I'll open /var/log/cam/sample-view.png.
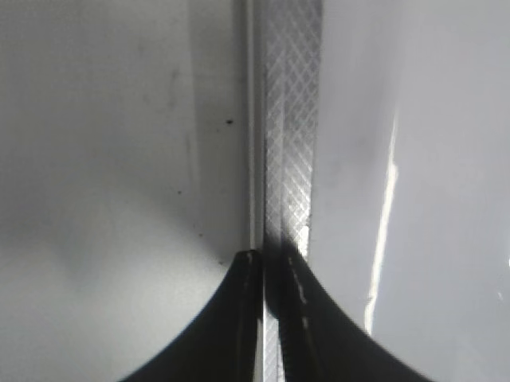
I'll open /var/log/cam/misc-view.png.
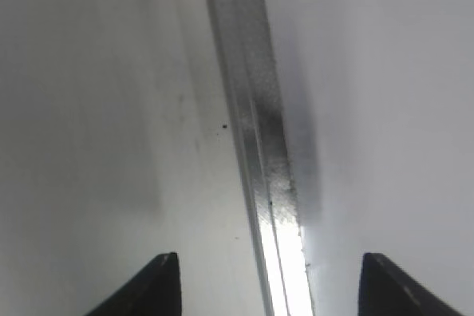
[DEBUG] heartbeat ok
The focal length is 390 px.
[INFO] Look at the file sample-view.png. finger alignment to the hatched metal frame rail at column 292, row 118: right: 0.008 meters / up: 0.049 meters
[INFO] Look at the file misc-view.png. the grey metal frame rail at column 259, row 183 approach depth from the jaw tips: 0.053 meters
